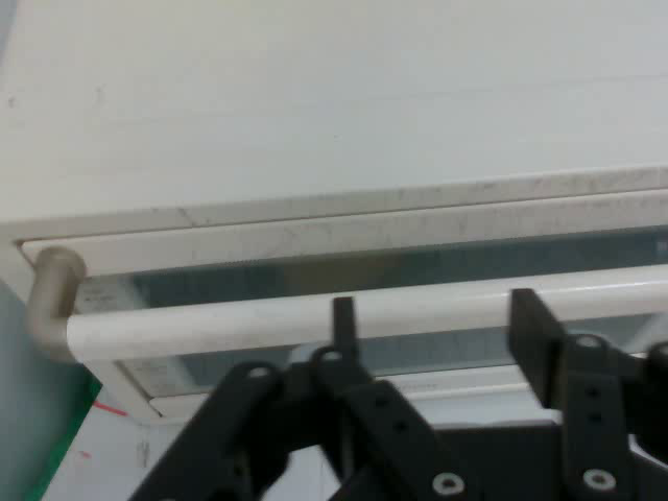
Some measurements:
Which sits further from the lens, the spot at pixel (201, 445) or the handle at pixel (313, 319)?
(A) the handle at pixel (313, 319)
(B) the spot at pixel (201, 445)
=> A
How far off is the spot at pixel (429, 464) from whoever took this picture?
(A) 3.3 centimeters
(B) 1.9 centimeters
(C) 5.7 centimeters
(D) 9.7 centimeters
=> D
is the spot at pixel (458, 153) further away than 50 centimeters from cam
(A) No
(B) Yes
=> A
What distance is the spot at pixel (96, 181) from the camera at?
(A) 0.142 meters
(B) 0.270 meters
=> B
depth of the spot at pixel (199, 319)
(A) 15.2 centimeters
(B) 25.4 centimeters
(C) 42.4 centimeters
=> B
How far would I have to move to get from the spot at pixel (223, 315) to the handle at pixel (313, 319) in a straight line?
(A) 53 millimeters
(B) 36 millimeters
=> B
